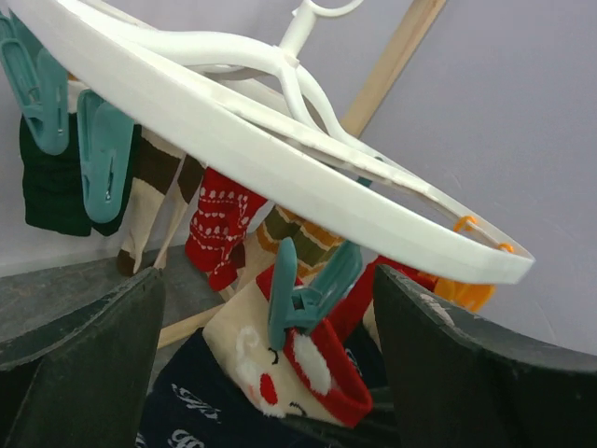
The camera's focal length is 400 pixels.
Camera-to-surface at [106, 307] range, in cm?
=> About 10.1 centimeters.
Depth-wise, the surface at [408, 105] or the surface at [465, 358]: which comes first?
=> The surface at [465, 358].
For this image, is the camera closer to the surface at [382, 269] or not, when compared with the surface at [586, 58]? True or false?
=> True.
